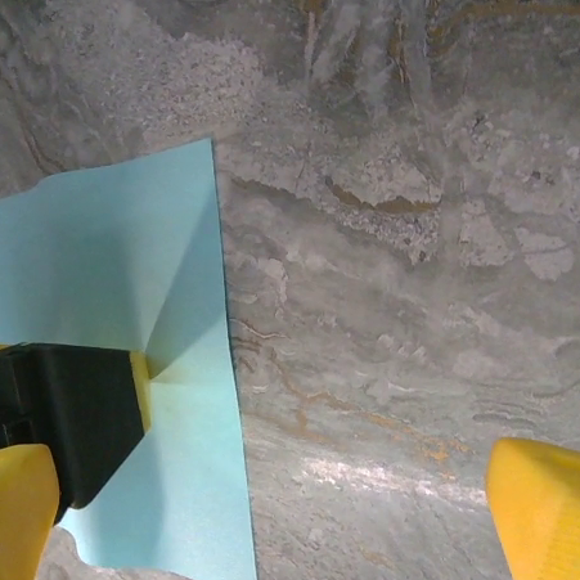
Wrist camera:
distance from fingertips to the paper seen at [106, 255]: 0.179 meters
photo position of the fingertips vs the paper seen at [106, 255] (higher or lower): lower
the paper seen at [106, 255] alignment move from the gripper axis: left by 0.079 meters / down by 0.024 meters
